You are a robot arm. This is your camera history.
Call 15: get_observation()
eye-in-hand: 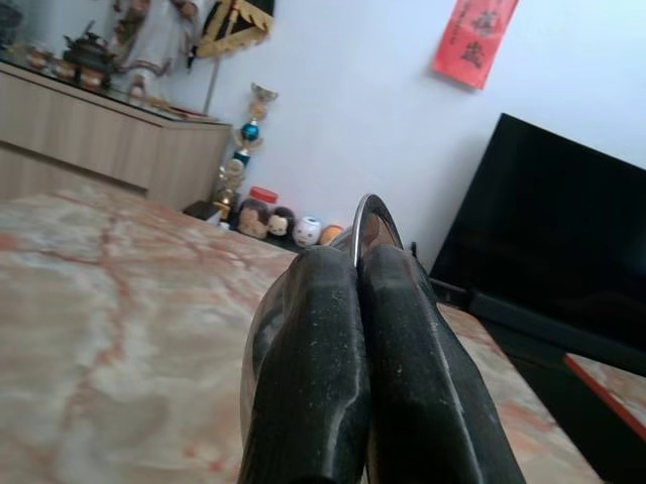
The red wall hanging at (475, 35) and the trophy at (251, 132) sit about 833 millimeters from each other.
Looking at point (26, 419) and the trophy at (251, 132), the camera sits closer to point (26, 419).
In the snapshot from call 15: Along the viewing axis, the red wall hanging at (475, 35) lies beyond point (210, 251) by 680 millimeters.
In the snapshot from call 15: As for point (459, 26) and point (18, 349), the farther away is point (459, 26).
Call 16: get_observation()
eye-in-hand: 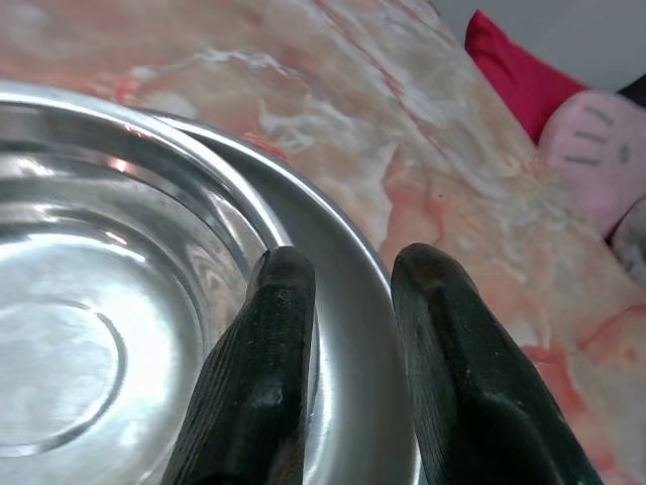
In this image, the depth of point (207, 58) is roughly 270 millimeters.
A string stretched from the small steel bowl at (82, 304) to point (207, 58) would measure 194 millimeters.
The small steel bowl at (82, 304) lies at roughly 138 millimeters from the camera.
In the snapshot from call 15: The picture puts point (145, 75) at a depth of 1270 millimeters.
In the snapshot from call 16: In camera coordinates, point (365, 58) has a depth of 382 millimeters.
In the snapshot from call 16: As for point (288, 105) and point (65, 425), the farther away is point (288, 105).
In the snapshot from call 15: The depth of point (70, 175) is 980 millimeters.
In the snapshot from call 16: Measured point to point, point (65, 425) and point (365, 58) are 365 millimeters apart.
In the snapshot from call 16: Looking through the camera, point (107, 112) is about 129 millimeters away.
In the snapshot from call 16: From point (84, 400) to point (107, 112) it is 88 millimeters.
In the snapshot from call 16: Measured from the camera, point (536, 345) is 246 millimeters away.
